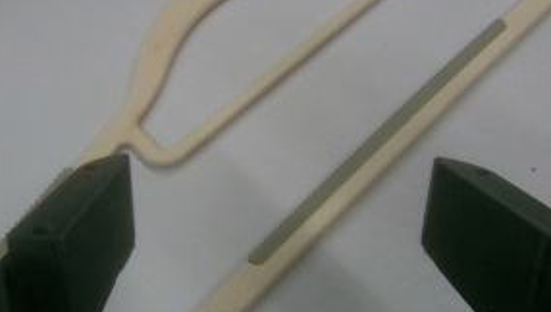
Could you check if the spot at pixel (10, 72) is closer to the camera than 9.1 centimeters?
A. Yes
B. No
B
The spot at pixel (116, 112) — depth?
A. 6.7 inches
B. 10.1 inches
A
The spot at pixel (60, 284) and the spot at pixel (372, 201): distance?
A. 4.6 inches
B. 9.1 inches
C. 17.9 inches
A
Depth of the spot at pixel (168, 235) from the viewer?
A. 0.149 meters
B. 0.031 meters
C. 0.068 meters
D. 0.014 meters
A
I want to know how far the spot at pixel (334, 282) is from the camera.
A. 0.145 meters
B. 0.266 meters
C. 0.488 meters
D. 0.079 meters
A
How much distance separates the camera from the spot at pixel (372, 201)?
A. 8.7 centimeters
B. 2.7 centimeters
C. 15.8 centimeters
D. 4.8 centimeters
C
